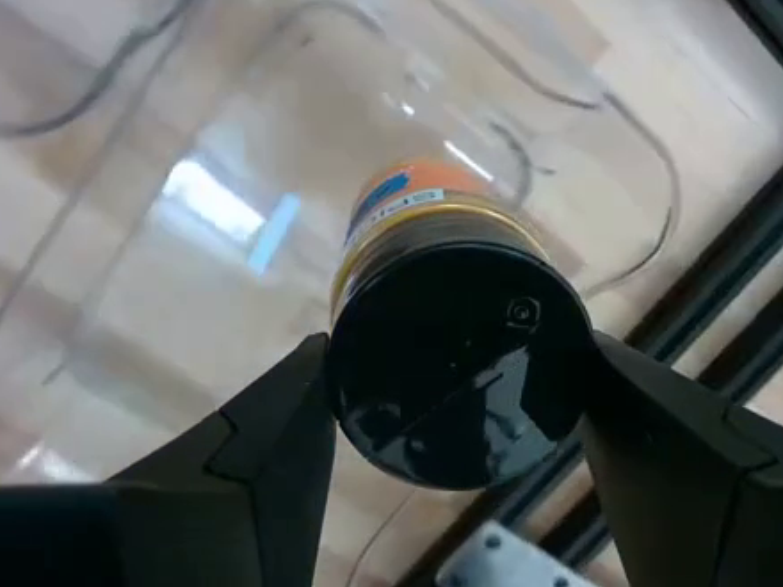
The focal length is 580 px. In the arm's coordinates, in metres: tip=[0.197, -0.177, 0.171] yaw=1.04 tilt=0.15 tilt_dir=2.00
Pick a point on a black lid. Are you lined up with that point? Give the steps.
Black lid: pixel (463, 331)
Going straight down, the gripper lands at: (467, 367)
Error right in the image ≈ -0.002 m
Error up in the image ≈ 0.012 m
Image right, in the arm's axes = (cos(yaw), sin(yaw)) = (cos(1.04), sin(1.04)) = (0.506, 0.862)
Image up, in the arm's axes = (-sin(yaw), cos(yaw)) = (-0.862, 0.506)
Move = error right * image right + error up * image up = -0.002 * (0.506, 0.862) + 0.012 * (-0.862, 0.506) = (-0.011, 0.004) m
Goal = tip + move = (0.197, -0.177) + (-0.011, 0.004) = (0.186, -0.173) m
Length of the move = sqrt((-0.011)^2 + 0.004^2) = 0.012 m
Lined up (within 0.02 m)? 0.012 < 0.02, so yes
